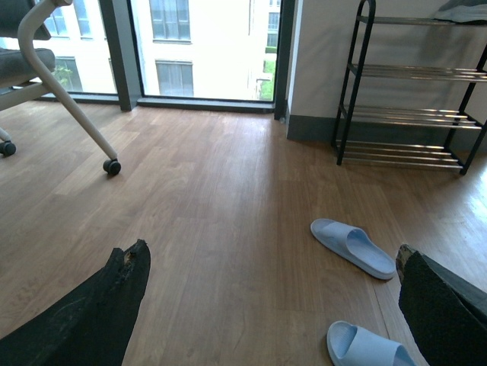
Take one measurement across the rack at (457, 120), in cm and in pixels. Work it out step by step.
Physical span ≈ 51.7 cm
Edge pixels: (344, 80), (466, 104)
Apparent span = √((466 − 344)² + (104 − 80)²) = 124 px
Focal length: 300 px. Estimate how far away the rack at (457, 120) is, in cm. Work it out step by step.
Depth = focal length × physical span / apparent span = 300 × 51.7 / 124 = 125.1 cm
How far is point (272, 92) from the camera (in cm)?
185.8
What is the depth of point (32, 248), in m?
0.79
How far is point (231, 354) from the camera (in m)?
0.57
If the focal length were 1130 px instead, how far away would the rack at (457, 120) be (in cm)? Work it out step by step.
Depth = focal length × physical span / apparent span = 1130 × 51.7 / 124 = 471.1 cm
